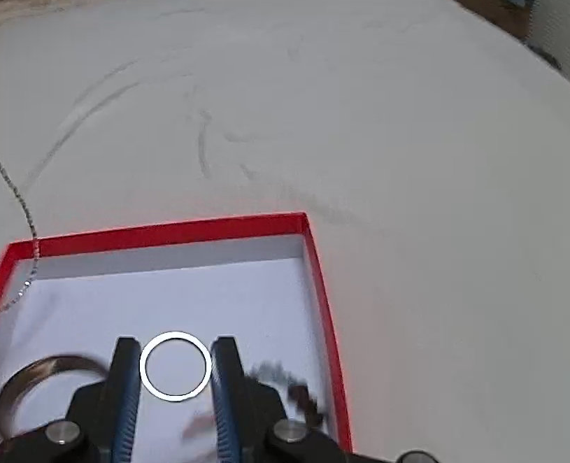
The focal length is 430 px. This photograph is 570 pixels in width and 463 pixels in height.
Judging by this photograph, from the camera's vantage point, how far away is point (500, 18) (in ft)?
3.966

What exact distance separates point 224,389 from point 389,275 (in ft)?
0.672

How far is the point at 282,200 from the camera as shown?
1.098ft

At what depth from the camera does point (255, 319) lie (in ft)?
0.816

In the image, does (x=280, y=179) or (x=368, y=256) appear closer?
(x=368, y=256)

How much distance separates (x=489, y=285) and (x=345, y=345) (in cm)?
11.7

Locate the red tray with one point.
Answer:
(317,296)

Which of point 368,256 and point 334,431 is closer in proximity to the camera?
point 334,431

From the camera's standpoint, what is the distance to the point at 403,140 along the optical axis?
40.1cm

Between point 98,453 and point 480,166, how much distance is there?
391 mm

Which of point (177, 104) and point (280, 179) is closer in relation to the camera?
point (280, 179)

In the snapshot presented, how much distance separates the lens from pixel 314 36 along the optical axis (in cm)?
61.7

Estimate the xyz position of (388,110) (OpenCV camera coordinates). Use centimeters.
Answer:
(11.6, -12.7, 44.3)

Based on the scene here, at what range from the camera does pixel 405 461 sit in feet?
0.238

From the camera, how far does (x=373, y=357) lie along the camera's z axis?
23.7 cm

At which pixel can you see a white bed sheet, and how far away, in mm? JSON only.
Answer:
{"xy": [463, 257], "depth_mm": 293}

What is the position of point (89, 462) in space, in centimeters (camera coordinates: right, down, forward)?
(-3.4, 4.4, 6.6)

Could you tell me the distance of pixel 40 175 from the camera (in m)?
0.368

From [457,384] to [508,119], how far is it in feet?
1.136
